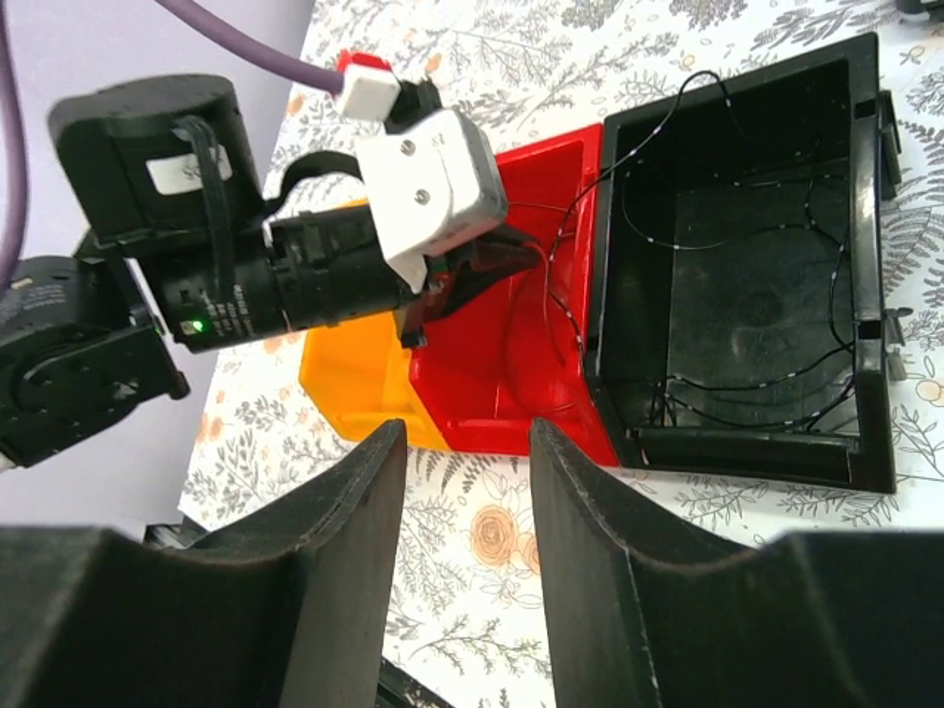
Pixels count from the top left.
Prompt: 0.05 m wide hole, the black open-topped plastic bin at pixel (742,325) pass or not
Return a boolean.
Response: false

